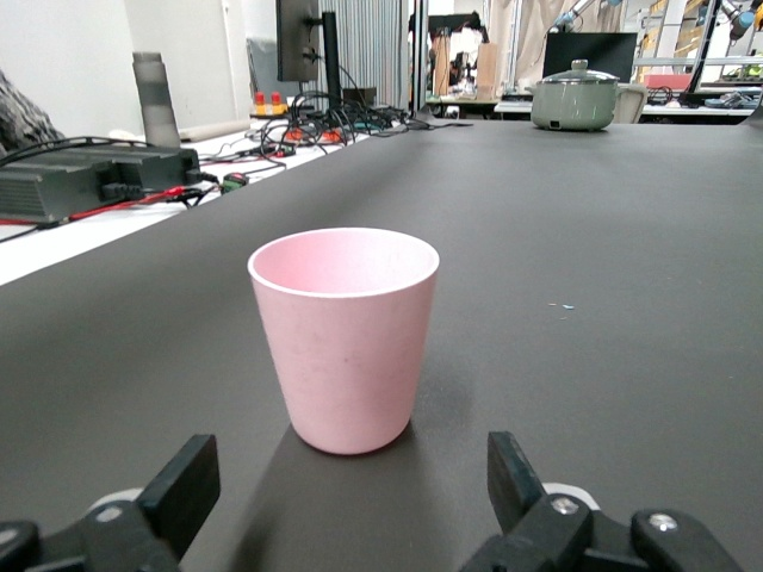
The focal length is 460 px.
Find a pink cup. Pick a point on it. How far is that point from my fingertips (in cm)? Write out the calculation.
Where the fingertips would meet: pixel (356, 465), depth ~ 16.4 cm
Pink cup: pixel (329, 366), depth ~ 17.2 cm
Ahead = object depth - fingertip depth = 17.2 - 16.4 = 0.8 cm
Right of the fingertips ~ -1.0 cm
Down from the fingertips ~ -3.4 cm
Straight-line distance = sqrt(ahead**2 + right**2 + down**2) = sqrt(0.8**2 + (-1.0)**2 + (-3.4)**2) = 3.6 cm
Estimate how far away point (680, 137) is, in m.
1.236
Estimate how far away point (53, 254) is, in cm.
44.3
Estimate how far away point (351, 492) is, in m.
0.180
